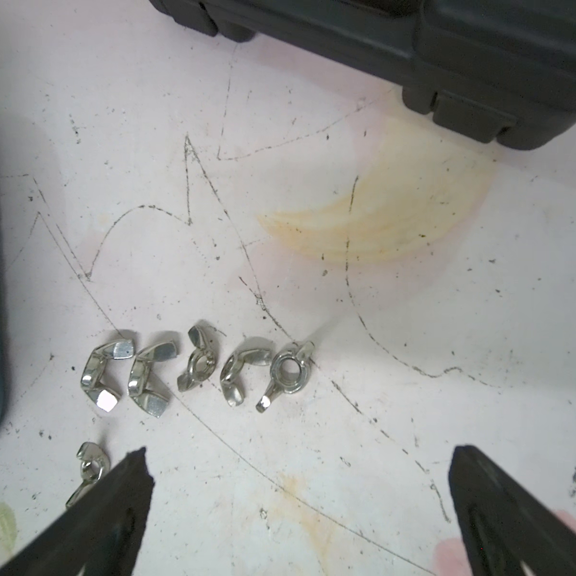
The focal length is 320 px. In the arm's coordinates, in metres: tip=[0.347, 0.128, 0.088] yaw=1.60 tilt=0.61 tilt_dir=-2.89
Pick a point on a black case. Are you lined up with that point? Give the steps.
Black case: at (490, 49)
Going straight down, the gripper lands at: (322, 406)
Gap right in the picture ≈ 0.064 m
Gap up in the picture ≈ 0.126 m
Picture right, in the arm's axes = (cos(yaw), sin(yaw)) = (cos(1.60), sin(1.60)) = (-0.029, 1.000)
Picture up, in the arm's axes = (-sin(yaw), cos(yaw)) = (-1.000, -0.029)
Move = gap right × picture right + gap up × picture up = 0.064 × (-0.029, 1.000) + 0.126 × (-1.000, -0.029) = (-0.128, 0.060) m
Target = tip + move = (0.347, 0.128) + (-0.128, 0.060) = (0.219, 0.188) m
Distance to move = √((-0.128)² + 0.060²) = 0.141 m
Lined up (within 0.02 m)? 0.141 ≥ 0.02, so no
